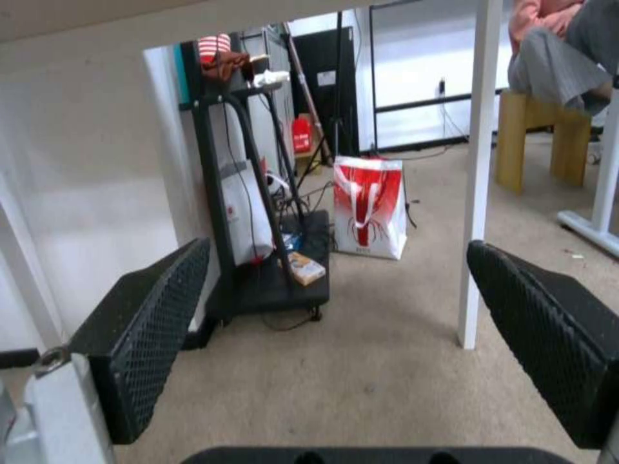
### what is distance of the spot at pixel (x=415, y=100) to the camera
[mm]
2743 millimetres.

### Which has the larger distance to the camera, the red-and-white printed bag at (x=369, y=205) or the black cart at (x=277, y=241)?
The red-and-white printed bag.

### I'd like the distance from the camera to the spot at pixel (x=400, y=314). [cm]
100.9 centimetres.

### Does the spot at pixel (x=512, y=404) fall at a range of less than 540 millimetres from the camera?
Nope.

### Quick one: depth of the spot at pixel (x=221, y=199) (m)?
1.006 metres.

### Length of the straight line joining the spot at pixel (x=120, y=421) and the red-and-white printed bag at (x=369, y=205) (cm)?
122.2 centimetres.

